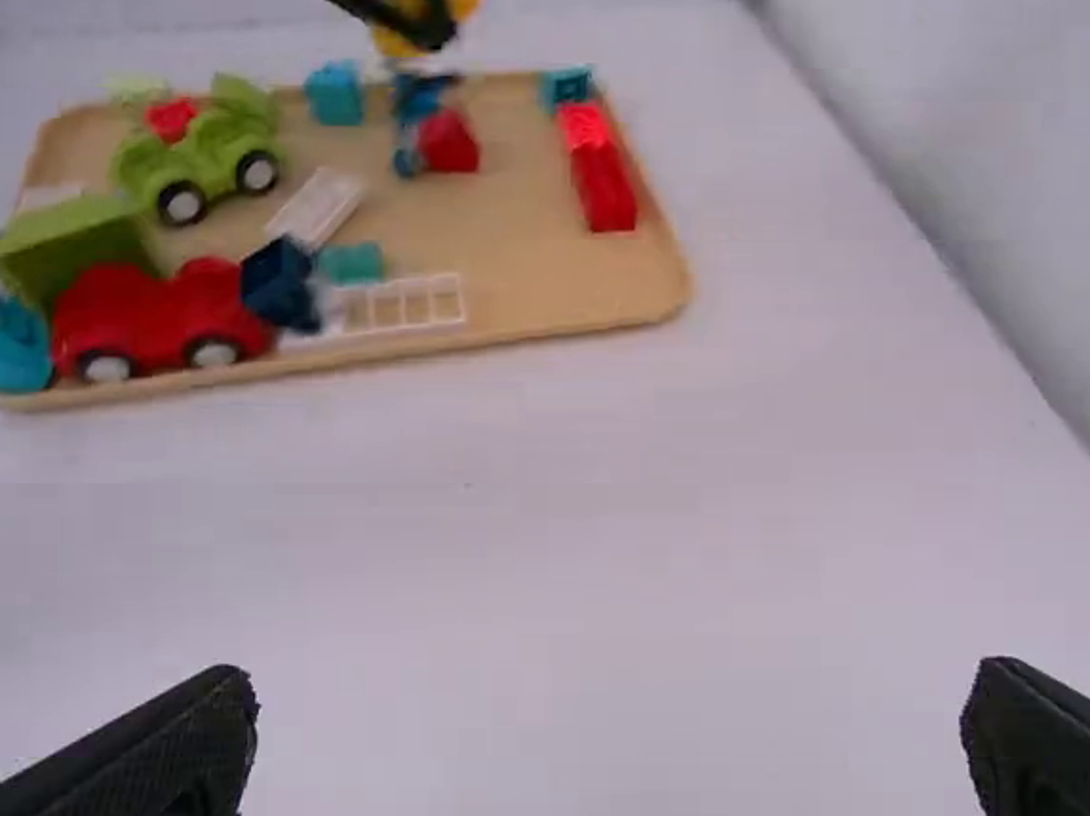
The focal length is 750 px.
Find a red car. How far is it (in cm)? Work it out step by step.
Location: (162, 316)
Opposite edges: (52, 326), (257, 314)
Size in the image = √((257 − 52)² + (326 − 314)²) = 205 px
True size ≈ 9.5 cm
Depth = focal length × true size / size in the image = 750 × 9.5 / 205 = 34.8 cm
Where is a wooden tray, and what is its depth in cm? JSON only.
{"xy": [535, 307], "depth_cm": 43.0}
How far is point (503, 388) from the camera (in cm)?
39.6
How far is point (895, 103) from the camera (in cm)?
54.5
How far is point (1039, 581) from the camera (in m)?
0.351
